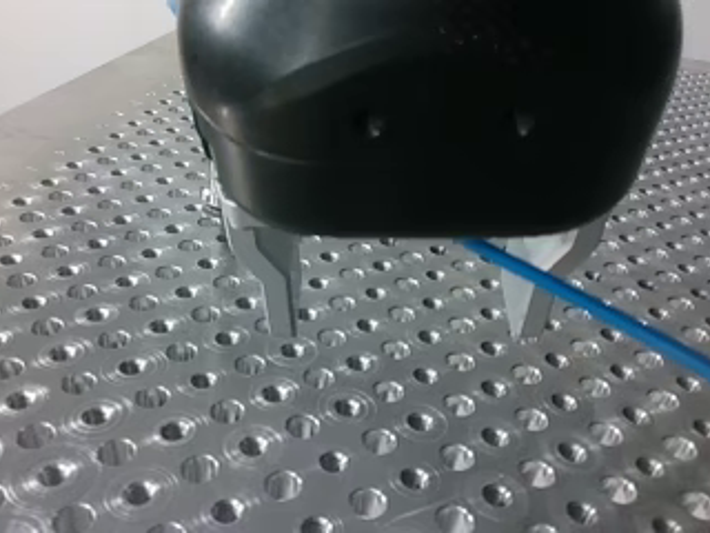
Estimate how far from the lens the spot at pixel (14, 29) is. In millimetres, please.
Approximately 1136 mm

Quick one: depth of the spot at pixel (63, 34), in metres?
Approximately 1.117 m

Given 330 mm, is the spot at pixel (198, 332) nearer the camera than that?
Yep

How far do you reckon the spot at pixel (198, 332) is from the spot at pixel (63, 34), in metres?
Approximately 1.085 m

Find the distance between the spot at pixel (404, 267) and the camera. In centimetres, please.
Approximately 25.0 cm

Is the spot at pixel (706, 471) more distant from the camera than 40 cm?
Nope

